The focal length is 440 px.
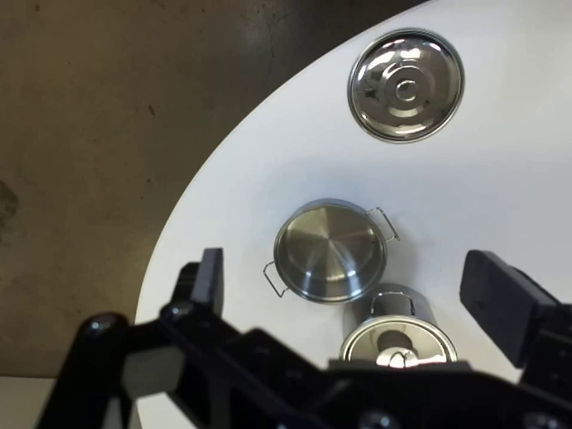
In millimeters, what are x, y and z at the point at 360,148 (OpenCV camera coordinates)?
(67, -60, 399)

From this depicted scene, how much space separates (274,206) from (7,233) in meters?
1.30

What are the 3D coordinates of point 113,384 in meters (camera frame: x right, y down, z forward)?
(-0.035, 0.034, 0.086)

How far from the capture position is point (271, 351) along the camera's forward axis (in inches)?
3.62

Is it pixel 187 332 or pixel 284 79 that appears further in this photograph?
pixel 284 79

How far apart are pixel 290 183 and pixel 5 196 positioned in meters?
1.27

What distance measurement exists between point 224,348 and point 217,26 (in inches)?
44.03

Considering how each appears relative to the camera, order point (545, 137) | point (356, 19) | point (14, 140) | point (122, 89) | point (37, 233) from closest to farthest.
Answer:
point (545, 137)
point (356, 19)
point (122, 89)
point (14, 140)
point (37, 233)

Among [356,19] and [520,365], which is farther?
[356,19]

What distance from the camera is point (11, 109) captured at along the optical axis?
4.006 ft

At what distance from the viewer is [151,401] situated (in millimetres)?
531

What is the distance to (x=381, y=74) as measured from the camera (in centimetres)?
37.1

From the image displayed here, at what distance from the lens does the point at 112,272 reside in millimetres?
1376

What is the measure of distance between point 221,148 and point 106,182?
3.177 feet

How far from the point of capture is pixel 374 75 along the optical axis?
372mm

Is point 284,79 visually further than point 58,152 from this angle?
No

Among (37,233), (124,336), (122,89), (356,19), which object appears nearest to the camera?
(124,336)

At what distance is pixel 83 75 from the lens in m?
1.16

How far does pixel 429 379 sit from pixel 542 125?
0.35 meters

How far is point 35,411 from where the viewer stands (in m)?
1.37

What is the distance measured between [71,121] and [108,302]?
0.60 meters

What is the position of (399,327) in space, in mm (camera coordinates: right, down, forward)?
(95, 95, 372)

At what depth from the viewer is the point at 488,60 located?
0.36m
